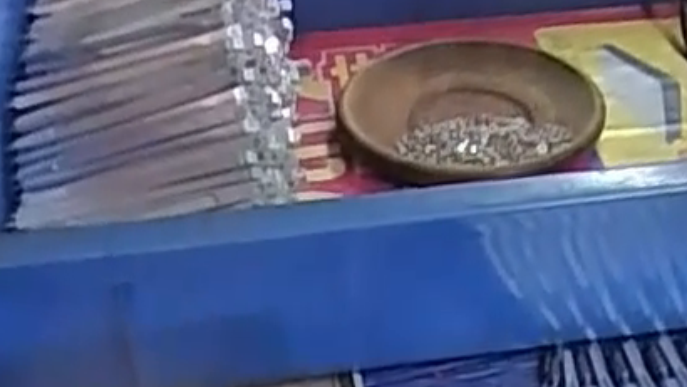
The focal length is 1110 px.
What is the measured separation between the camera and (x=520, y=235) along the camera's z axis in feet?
1.11

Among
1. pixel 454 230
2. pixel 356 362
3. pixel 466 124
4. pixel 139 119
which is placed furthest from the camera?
pixel 466 124

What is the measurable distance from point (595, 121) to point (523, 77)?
1.92 inches

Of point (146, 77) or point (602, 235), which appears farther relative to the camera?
point (146, 77)

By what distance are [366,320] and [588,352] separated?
3.10 inches

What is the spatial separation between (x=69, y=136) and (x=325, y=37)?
181 millimetres

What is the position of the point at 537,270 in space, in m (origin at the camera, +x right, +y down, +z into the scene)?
(0.063, 0.025, 0.355)

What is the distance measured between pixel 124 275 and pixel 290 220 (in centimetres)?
5.0

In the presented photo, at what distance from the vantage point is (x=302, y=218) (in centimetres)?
32.5

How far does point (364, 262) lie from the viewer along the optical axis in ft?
1.11

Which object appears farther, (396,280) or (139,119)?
(139,119)

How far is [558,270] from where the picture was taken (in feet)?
1.18

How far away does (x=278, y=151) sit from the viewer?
42.3 centimetres

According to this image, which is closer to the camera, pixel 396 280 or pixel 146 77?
pixel 396 280

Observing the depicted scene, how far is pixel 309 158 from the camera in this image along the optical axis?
1.617 ft

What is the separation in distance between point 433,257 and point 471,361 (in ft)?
0.19

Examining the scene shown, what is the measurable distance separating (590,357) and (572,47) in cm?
22.8

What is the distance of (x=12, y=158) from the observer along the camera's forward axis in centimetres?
42.7

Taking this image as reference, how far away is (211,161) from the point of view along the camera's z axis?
409 mm

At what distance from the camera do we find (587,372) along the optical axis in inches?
14.15

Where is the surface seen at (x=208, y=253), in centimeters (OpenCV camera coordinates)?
(-3.9, 1.8, 32.5)

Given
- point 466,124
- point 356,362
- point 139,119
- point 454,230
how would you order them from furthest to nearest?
point 466,124, point 139,119, point 356,362, point 454,230

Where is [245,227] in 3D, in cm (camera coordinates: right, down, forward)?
(-2.8, 1.0, 32.6)
